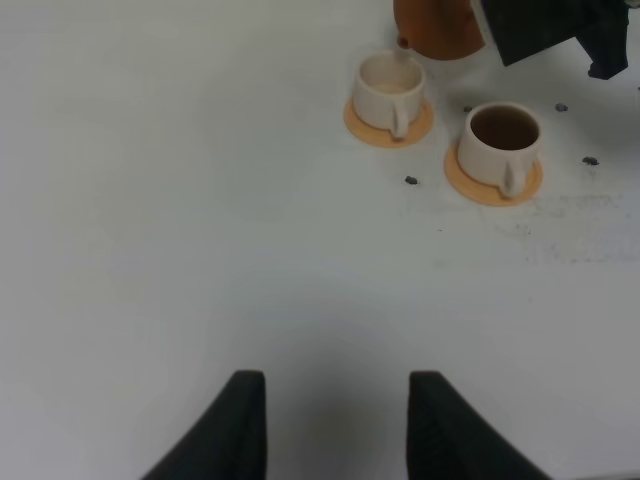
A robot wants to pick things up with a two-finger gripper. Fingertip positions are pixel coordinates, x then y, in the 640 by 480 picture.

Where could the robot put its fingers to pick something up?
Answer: [[340, 90], [435, 97]]

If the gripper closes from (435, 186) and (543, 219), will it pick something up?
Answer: No

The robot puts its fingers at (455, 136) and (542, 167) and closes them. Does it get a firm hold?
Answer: Yes

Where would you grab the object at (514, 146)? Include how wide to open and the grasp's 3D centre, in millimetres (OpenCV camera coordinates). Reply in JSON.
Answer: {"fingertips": [[446, 141], [548, 166]], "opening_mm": 81, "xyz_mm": [142, -66, 489]}

